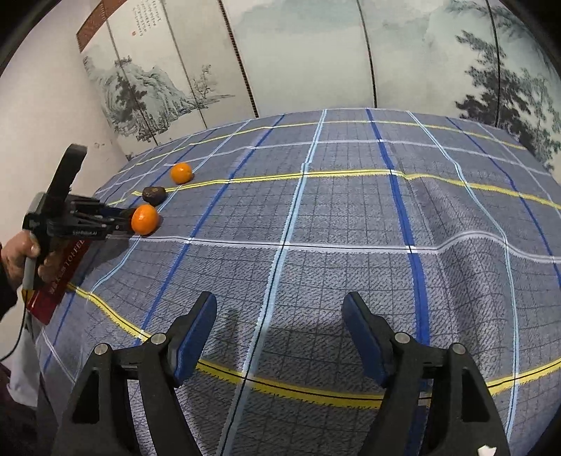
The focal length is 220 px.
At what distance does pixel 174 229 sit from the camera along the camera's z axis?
23.6 cm

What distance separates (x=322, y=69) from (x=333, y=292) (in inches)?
32.00

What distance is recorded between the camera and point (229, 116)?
94.8cm

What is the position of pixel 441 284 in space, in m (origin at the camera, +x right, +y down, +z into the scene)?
(0.108, 0.032, 0.112)

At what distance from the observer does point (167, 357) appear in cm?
6.3

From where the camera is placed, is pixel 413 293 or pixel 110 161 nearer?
pixel 413 293

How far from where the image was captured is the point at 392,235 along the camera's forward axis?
158 millimetres

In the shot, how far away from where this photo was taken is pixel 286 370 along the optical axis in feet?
0.358

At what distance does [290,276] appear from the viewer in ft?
0.511

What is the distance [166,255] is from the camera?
206 millimetres

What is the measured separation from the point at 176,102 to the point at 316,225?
1.365 m

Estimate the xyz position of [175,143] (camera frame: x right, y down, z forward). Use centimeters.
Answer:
(-33.3, -29.7, 58.4)

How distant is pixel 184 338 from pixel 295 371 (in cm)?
7.0

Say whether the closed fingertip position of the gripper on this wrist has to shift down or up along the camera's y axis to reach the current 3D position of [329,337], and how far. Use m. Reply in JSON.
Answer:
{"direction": "down", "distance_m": 0.024}

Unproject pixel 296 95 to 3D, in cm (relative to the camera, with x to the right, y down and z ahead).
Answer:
(6.8, -55.9, 71.5)

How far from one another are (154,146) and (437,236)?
177.0 cm

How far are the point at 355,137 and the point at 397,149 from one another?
7.5 centimetres

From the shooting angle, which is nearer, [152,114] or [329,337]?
[329,337]

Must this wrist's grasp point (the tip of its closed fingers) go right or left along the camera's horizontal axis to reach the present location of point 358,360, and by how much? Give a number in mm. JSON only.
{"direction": "right", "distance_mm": 44}

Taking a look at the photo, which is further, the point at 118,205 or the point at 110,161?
the point at 110,161

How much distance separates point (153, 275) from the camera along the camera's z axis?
0.190 meters

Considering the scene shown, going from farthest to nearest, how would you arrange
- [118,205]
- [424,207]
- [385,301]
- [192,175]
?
[118,205], [192,175], [424,207], [385,301]

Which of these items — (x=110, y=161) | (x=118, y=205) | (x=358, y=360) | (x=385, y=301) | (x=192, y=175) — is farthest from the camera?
(x=110, y=161)

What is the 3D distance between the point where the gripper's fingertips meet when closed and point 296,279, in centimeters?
2.7

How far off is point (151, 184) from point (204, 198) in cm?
20.4

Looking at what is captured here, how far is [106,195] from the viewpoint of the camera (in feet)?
1.476

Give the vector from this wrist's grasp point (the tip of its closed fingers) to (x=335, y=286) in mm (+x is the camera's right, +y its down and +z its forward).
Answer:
(37, -2, 12)
